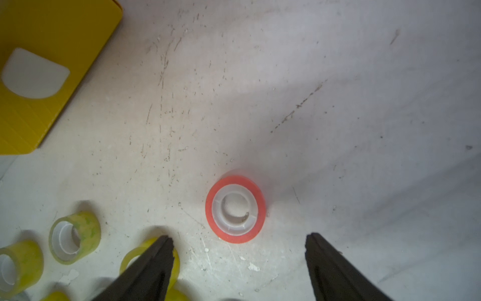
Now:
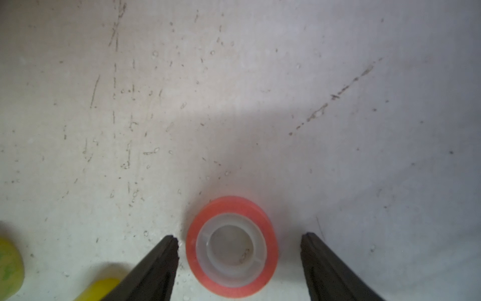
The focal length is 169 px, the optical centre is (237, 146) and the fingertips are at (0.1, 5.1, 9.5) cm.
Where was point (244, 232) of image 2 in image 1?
[243, 198]
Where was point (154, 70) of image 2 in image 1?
[185, 98]
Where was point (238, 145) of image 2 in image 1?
[238, 141]
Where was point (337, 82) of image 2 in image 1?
[299, 96]
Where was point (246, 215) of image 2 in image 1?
[243, 185]
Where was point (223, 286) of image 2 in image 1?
[231, 235]
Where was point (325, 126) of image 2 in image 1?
[293, 125]
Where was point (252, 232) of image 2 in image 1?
[247, 197]
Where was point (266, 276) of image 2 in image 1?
[258, 226]
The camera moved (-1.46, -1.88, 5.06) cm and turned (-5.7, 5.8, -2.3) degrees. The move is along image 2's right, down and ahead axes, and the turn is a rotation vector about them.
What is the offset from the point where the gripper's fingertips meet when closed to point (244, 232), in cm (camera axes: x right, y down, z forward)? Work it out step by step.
Same point in image 1: (243, 198)
Lens distortion: small
Corrected for the turn = (243, 198) rotated by (5.7, -5.8, 2.3) degrees = (224, 180)
Shift in y = 180 - 232 = -52 px
Pixels from centre = 180 - 146 = 34 px
Depth = (focal length * move down - pixels from centre * move ahead) / shift = (169 * (-1.88) - 34 * 5.06) / (-52) = (-317.72 - 172.04) / (-52) = -489.76 / (-52) = 9.4 cm
Right of the camera ~ 0.4 cm
Down from the camera ~ 4.5 cm
From the fingertips = (right, down, depth) - fingertips = (0.4, 4.5, 9.4) - (0.1, 5.1, 9.5) = (0.3, -0.6, -0.1) cm
Would the fingertips close on that exact spot? yes
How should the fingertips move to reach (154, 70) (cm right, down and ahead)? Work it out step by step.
Same point in image 1: (185, 98)
Lens distortion: small
Corrected for the turn = (185, 98) rotated by (5.7, -5.8, 2.3) degrees = (166, 74)
Shift in x = 166 - 154 = 12 px
Pixels from centre = 166 - 237 = -71 px
Depth = (focal length * move right - pixels from centre * move ahead) / shift = (169 * (-1.46) - (-71) * 5.06) / 12 = (-246.74 - (-359.26)) / 12 = 112.52 / 12 = 9.4 cm
Right of the camera ~ -4.6 cm
Down from the camera ~ -4.0 cm
From the fingertips = (right, down, depth) - fingertips = (-4.6, -4.0, 9.4) - (0.1, 5.1, 9.5) = (-4.7, -9.1, -0.1) cm
Would the fingertips close on that exact spot? no
